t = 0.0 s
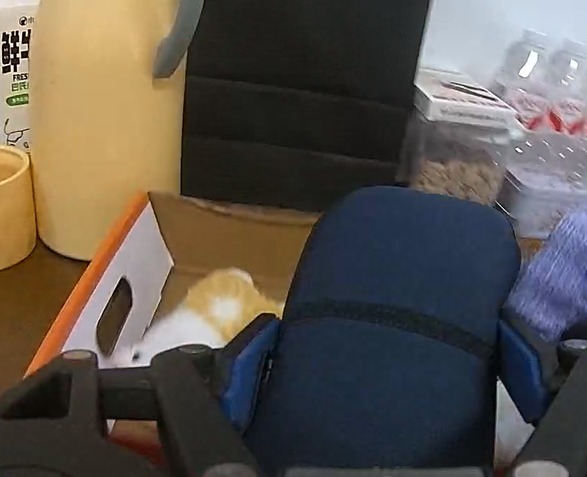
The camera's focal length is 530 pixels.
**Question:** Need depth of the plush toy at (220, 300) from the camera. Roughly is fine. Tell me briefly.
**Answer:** Roughly 33cm.

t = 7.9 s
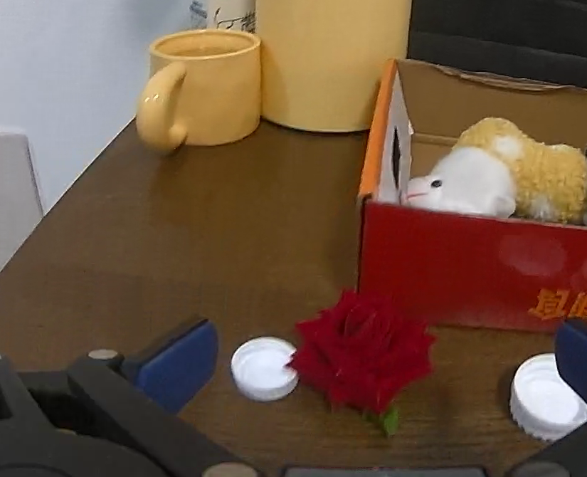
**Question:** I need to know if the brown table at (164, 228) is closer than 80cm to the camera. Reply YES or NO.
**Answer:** YES.

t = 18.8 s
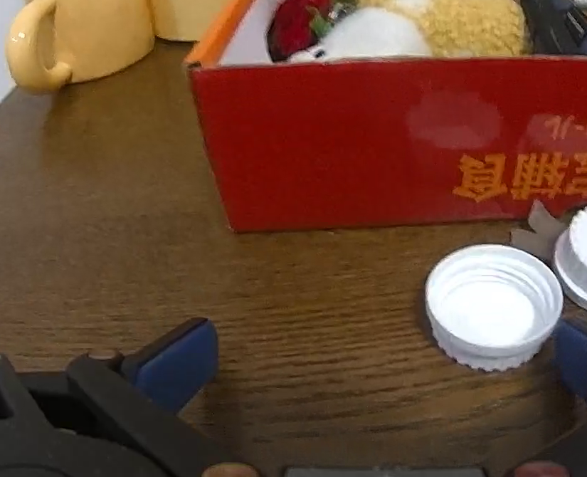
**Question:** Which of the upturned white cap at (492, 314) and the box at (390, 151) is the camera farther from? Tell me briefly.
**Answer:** That would be the box.

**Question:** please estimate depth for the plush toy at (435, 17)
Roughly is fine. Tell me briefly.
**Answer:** Looks like 24cm.

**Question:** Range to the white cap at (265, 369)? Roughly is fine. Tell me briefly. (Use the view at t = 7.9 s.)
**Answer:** It's roughly 23cm from the lens.

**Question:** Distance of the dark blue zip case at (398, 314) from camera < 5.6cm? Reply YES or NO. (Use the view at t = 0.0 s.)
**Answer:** NO.

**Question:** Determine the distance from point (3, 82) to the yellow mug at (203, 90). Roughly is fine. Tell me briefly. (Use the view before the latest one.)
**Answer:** It's about 58cm.

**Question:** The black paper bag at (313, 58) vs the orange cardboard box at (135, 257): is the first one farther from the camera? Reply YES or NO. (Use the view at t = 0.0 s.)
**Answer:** YES.

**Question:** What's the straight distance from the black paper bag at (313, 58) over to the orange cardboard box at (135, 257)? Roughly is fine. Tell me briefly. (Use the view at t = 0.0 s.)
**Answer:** I get 27cm.

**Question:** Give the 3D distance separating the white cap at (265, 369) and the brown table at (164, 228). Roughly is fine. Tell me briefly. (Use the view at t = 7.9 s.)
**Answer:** 14cm or so.

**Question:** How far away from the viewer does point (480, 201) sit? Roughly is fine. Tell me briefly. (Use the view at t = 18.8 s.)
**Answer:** It's about 19cm away.

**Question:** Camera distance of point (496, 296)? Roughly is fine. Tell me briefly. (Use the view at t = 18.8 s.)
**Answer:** Somewhere near 15cm.

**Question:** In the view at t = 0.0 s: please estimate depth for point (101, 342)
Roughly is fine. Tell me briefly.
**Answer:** That's 30cm.

